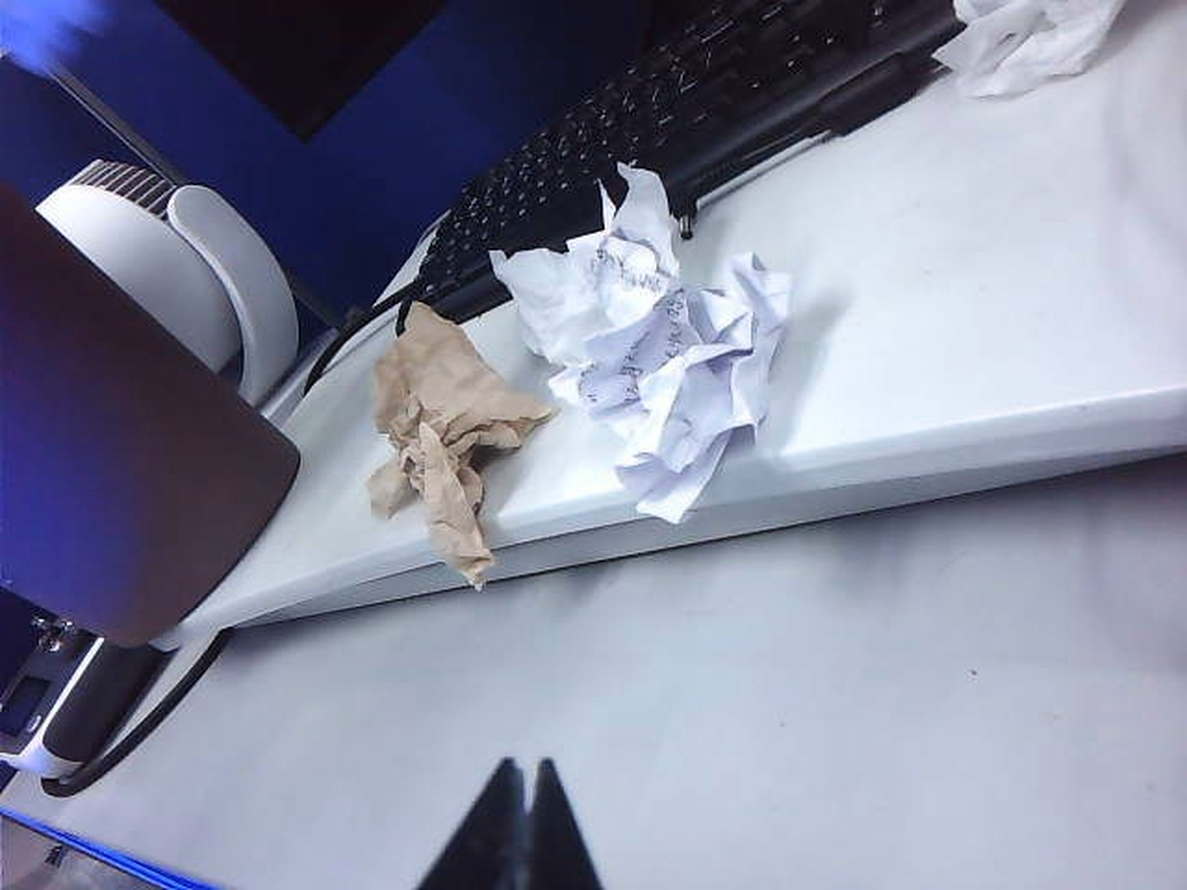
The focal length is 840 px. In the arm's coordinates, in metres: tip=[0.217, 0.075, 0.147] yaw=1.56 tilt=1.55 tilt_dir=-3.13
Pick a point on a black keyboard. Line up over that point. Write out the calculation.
Black keyboard: pixel (761, 75)
Where the gripper would land: below the image
Error right in the image ~ 0.064 m
Error up in the image ~ 0.365 m
Image right, in the arm's axes = (cos(yaw), sin(yaw)) = (cos(1.56), sin(1.56)) = (0.011, 1.000)
Image up, in the arm's axes = (-sin(yaw), cos(yaw)) = (-1.000, 0.011)
Move = error right * image right + error up * image up = 0.064 * (0.011, 1.000) + 0.365 * (-1.000, 0.011) = (-0.364, 0.068) m
Target = tip + move = (0.217, 0.075) + (-0.364, 0.068) = (-0.147, 0.143) m
Distance to move = sqrt((-0.364)**2 + 0.068**2) = 0.370 m
Lined up before moving (within 0.02 m)? 0.370 >= 0.02, so no
